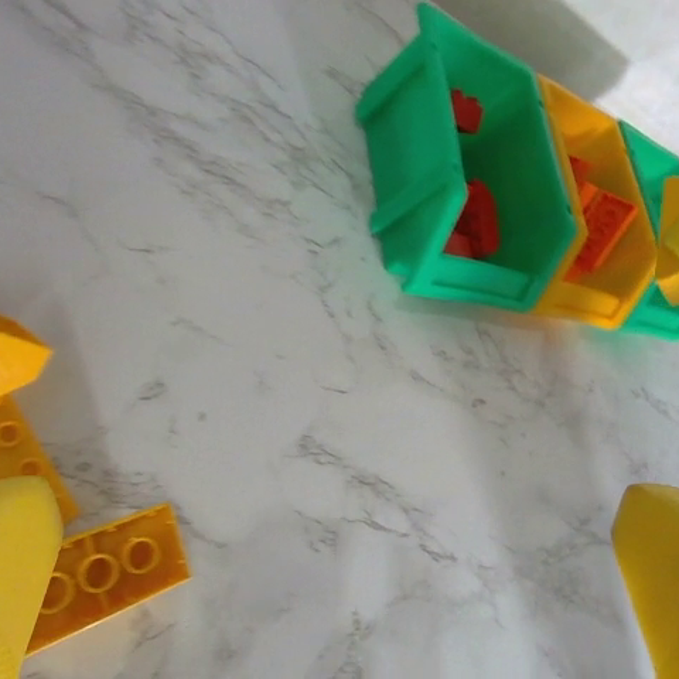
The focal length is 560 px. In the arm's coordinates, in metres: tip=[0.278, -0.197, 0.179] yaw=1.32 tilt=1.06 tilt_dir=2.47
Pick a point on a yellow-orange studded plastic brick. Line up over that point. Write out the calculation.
Yellow-orange studded plastic brick: at (120, 565)
Spot straight below the gripper: (101, 539)
Gap right in the picture ≈ 0.008 m
Gap up in the picture ≈ -0.008 m
Picture right, in the arm's axes = (cos(yaw), sin(yaw)) = (cos(1.32), sin(1.32)) = (0.248, 0.969)
Picture up, in the arm's axes = (-sin(yaw), cos(yaw)) = (-0.969, 0.248)
Move = gap right × picture right + gap up × picture up = 0.008 × (0.248, 0.969) + (-0.008) × (-0.969, 0.248) = (0.010, 0.006) m
Target = tip + move = (0.278, -0.197) + (0.010, 0.006) = (0.288, -0.191) m
Length of the move = √(0.010² + 0.006²) = 0.012 m
Lined up already (within 0.02 m)? 0.012 < 0.02, so yes
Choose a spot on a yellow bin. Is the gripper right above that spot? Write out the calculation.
Yellow bin: at (601, 297)
Spot straight below the gripper: (101, 539)
Gap right in the picture ≈ 0.342 m
Gap up in the picture ≈ 0.194 m
Picture right, in the arm's axes = (cos(yaw), sin(yaw)) = (cos(1.32), sin(1.32)) = (0.248, 0.969)
Picture up, in the arm's axes = (-sin(yaw), cos(yaw)) = (-0.969, 0.248)
Move = gap right × picture right + gap up × picture up = 0.342 × (0.248, 0.969) + 0.194 × (-0.969, 0.248) = (-0.103, 0.380) m
Target = tip + move = (0.278, -0.197) + (-0.103, 0.380) = (0.175, 0.183) m
Length of the move = √((-0.103)² + 0.380²) = 0.394 m
Lined up (within 0.02 m)? 0.394 ≥ 0.02, so no
